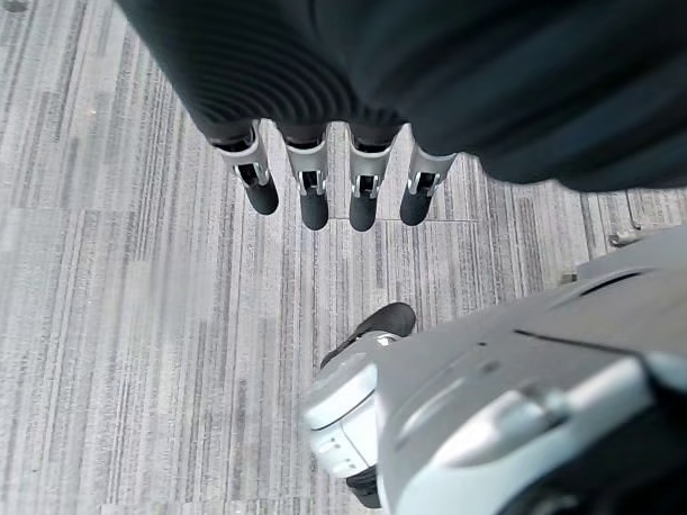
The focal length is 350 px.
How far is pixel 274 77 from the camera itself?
0.075 m

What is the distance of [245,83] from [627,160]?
0.074 meters

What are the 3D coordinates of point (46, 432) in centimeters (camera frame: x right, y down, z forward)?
(-38.9, 23.0, 46.1)

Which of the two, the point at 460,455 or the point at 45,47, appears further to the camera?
the point at 45,47

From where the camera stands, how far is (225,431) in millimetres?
481

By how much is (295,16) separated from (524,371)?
11.1 cm

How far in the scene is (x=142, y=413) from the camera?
47.8 centimetres

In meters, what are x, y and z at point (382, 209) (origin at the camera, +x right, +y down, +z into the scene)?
(0.069, -0.081, 0.605)

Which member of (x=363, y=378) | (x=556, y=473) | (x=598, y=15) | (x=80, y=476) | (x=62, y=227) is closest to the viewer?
(x=598, y=15)

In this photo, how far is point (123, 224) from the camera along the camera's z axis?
55.9cm

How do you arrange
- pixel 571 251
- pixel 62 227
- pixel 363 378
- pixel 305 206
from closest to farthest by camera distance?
pixel 305 206 < pixel 363 378 < pixel 62 227 < pixel 571 251

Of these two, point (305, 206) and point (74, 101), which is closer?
point (305, 206)

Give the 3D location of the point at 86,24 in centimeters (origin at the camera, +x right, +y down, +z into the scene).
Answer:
(-45.6, -41.3, 66.6)

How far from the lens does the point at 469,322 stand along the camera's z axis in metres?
0.198

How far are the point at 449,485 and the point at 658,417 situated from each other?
0.176 ft

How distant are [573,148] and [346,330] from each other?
0.498 m

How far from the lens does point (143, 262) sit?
0.543 meters

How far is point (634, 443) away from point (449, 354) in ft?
0.296

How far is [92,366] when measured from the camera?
0.492 metres

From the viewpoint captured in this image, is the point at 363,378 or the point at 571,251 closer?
the point at 363,378

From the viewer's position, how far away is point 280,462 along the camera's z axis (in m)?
0.473

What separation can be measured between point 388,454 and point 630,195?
2.478 feet

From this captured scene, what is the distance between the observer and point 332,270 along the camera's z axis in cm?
56.7
